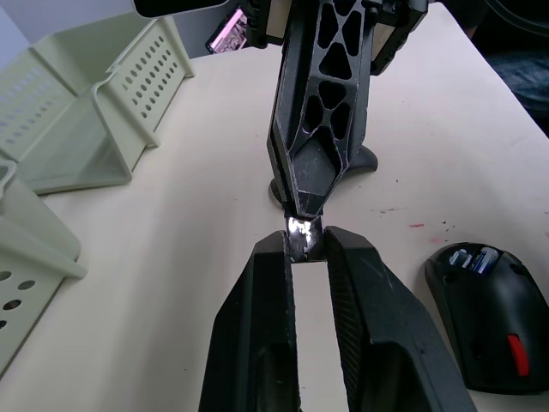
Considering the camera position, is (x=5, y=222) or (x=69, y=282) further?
(x=69, y=282)

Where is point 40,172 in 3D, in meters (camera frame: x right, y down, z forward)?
(-0.341, -0.050, 0.485)

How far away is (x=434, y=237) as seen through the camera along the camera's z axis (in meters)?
0.267

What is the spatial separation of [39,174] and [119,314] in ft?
1.029

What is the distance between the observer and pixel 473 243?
0.789 ft

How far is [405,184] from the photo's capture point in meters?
0.311

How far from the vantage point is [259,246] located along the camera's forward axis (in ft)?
0.283

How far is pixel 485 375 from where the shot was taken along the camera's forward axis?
183 mm

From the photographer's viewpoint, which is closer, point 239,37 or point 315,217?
point 315,217

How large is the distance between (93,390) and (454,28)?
611mm

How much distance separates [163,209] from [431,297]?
27.8cm

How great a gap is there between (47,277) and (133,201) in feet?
0.398

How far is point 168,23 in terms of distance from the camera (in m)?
0.499

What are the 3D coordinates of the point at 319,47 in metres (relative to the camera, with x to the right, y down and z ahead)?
(0.013, -0.048, 0.100)

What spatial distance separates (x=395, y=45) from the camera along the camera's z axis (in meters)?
0.116

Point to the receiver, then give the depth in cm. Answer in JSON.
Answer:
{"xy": [302, 230], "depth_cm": 9.6}

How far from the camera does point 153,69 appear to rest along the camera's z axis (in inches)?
18.83

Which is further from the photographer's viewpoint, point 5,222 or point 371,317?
point 5,222
